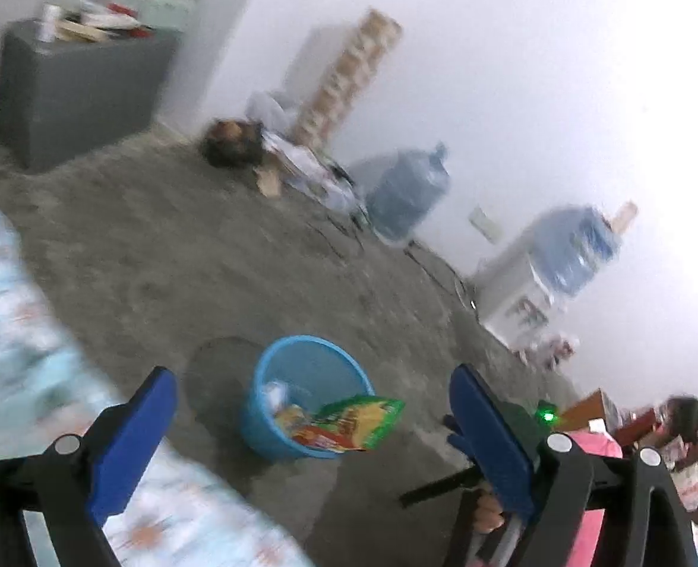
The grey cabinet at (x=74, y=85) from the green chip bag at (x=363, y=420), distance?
Best guess: 1109 mm.

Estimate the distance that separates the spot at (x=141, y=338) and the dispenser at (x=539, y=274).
My estimate is 1543 mm.

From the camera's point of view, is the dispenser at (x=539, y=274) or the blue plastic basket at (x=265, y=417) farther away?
The dispenser.

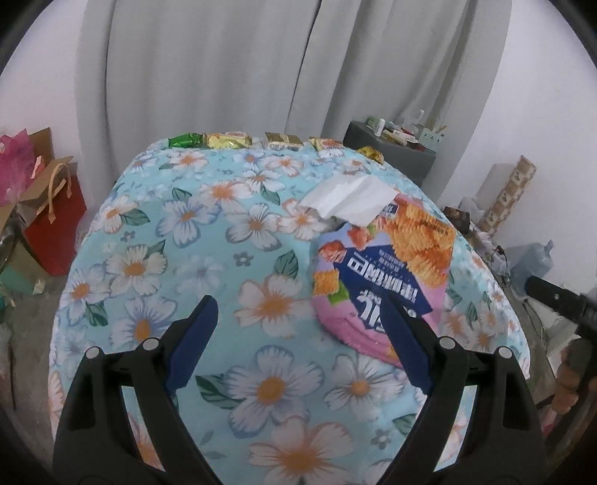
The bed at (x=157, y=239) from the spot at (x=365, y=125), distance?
Best guess: 1365 mm.

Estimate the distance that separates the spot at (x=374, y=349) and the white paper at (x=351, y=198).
My estimate is 178 mm.

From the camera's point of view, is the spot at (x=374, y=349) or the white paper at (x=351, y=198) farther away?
The white paper at (x=351, y=198).

